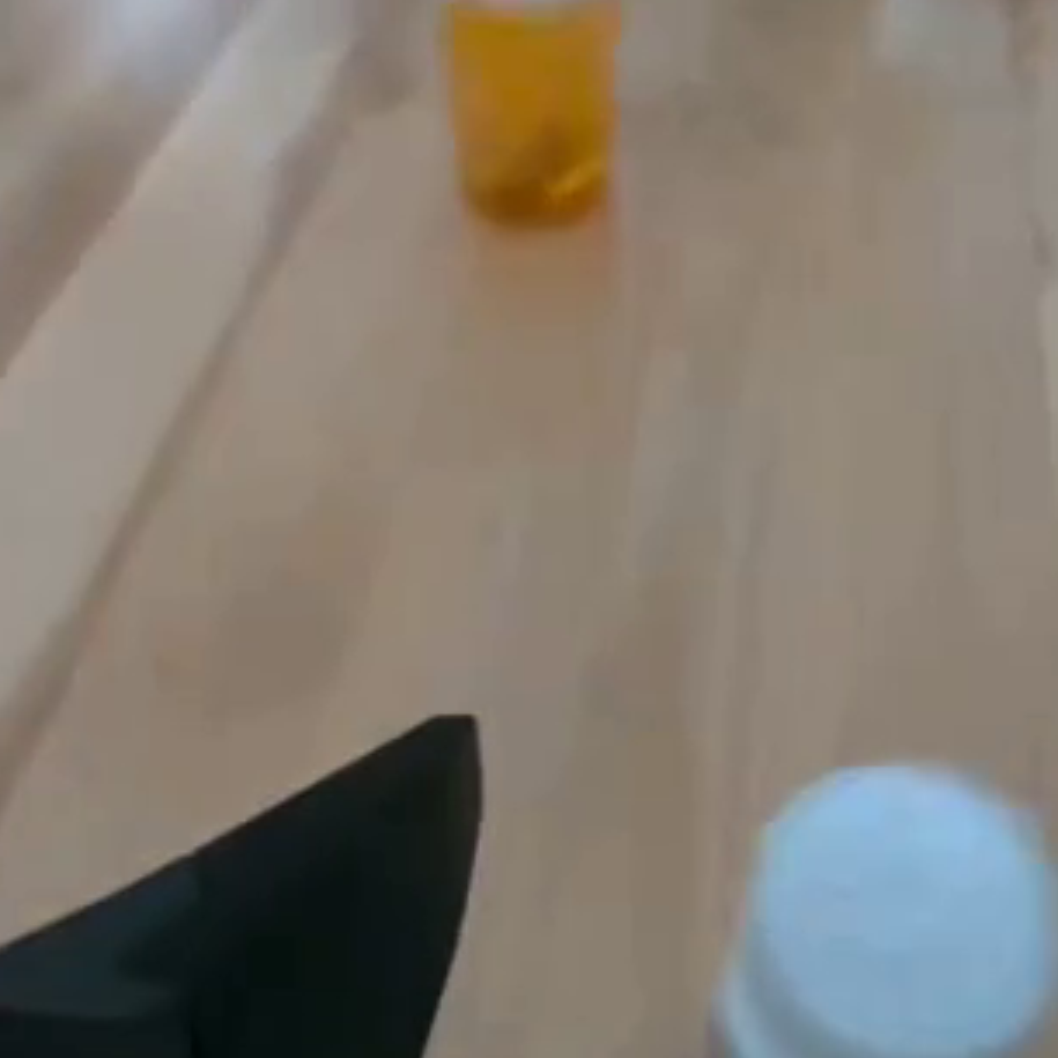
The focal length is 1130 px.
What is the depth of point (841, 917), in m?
0.114
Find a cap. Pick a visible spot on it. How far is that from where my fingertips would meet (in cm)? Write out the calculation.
Where the fingertips would meet: pixel (805, 756), depth ≈ 10.9 cm
Cap: pixel (893, 976), depth ≈ 11.0 cm
Ahead = object depth - fingertip depth = 11.0 - 10.9 = 0.1 cm
Right of the fingertips ≈ 0.9 cm
Down from the fingertips ≈ 2.2 cm
Straight-line distance = √(ahead² + right² + down²) = √(0.1² + 0.9² + 2.2²) = 2.4 cm
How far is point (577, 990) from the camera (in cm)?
17.3
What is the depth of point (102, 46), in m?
0.326
